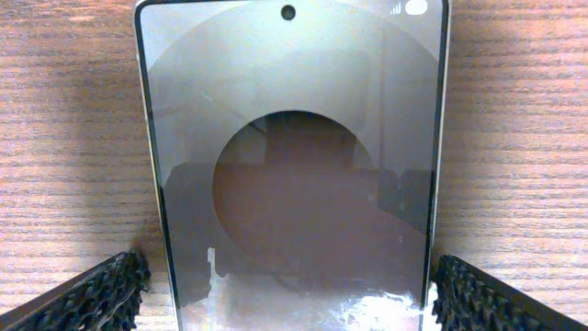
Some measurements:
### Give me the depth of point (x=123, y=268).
~3.3 in.

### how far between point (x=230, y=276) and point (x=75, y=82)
~2.8 in.

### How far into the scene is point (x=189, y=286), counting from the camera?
~3.5 in.

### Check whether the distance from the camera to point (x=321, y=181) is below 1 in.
No.

